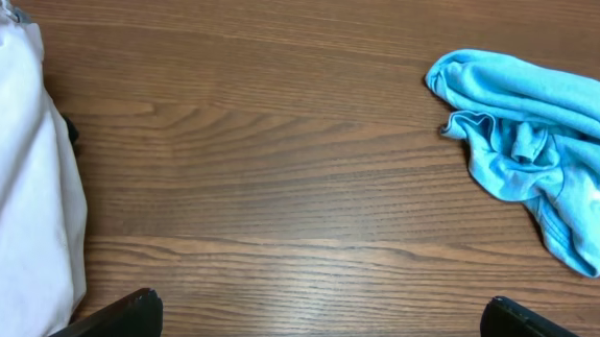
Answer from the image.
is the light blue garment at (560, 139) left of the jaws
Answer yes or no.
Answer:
no
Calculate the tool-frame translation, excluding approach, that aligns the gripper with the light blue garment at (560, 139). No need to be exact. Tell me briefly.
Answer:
Go 24 centimetres right and 3 centimetres down.
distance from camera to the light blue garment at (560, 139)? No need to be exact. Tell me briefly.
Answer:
Roughly 34 centimetres.
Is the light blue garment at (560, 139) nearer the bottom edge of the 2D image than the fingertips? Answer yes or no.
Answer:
No.
